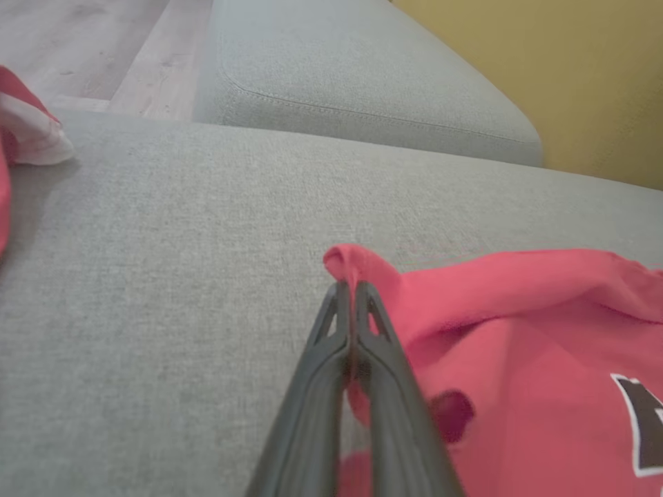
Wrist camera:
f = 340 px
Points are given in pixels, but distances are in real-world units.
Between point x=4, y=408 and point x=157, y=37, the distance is 65.6 inches.
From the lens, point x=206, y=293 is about 5.7 inches away.
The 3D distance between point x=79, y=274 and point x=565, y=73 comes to 29.8 inches.
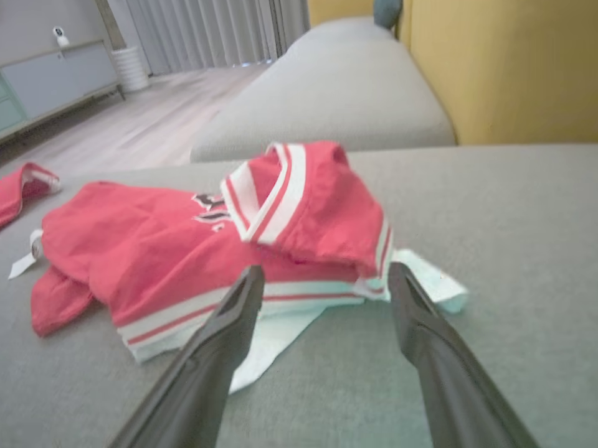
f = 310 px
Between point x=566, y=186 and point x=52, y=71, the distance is 118.2 inches.
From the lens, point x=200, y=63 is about 147.7 inches away.
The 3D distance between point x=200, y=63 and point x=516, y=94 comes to 155.9 inches.
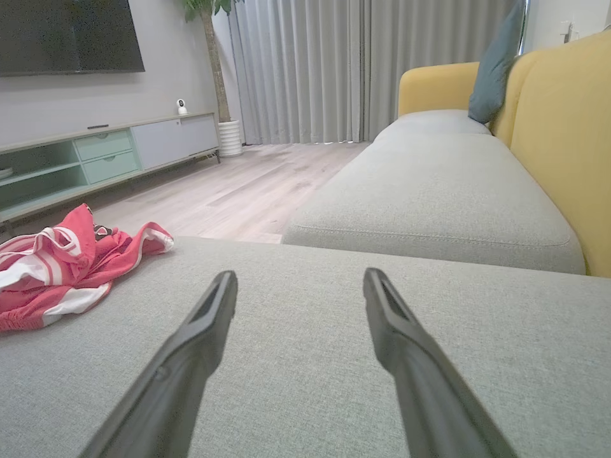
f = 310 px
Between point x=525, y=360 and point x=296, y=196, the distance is 70.7 inches.
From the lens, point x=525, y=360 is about 9.4 inches away.
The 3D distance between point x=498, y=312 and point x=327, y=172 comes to 91.3 inches.
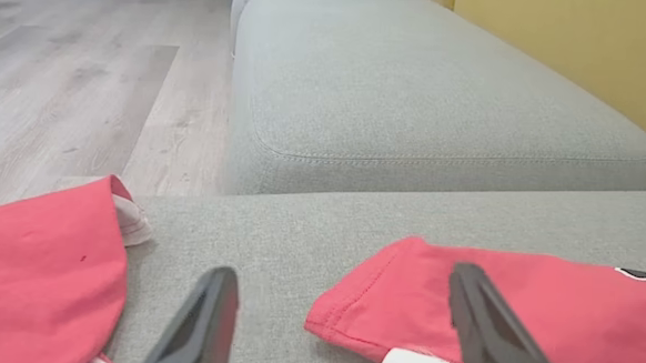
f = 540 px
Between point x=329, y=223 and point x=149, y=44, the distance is 85.7 inches.
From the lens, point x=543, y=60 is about 42.8 inches away.
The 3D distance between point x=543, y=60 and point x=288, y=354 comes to 39.0 inches.
